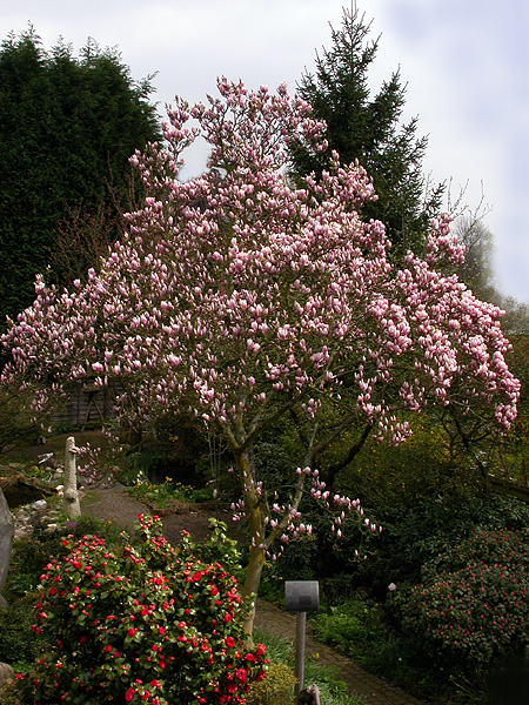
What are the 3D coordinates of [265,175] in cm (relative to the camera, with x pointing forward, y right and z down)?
(703, 1, -190)

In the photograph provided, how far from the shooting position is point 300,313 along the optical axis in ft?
18.3

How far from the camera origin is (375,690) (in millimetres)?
6016

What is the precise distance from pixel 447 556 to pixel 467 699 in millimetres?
1333

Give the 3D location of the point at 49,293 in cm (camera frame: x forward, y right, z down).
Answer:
(713, -233, -64)

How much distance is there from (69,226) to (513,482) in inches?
484

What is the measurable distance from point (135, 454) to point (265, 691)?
7.84 m

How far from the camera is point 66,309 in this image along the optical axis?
6887mm

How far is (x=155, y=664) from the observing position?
3639 millimetres

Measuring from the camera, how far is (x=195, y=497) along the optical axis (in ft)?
37.7

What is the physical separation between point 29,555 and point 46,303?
3166 millimetres

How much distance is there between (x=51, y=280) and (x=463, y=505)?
12189 mm

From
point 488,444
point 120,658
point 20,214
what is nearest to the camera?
point 120,658

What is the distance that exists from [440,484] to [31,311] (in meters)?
5.00

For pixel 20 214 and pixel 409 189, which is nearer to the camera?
pixel 409 189

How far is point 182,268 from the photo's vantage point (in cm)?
651

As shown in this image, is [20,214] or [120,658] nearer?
[120,658]

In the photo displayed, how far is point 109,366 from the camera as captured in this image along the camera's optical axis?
614 cm

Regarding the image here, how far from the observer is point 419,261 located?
654 cm

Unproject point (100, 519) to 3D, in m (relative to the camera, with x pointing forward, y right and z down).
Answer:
(9.30, -2.32, 2.37)

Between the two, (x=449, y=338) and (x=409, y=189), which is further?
(x=409, y=189)

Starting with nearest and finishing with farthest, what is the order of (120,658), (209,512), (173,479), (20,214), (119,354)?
(120,658) < (119,354) < (209,512) < (173,479) < (20,214)

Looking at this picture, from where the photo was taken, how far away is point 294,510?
20.3 ft
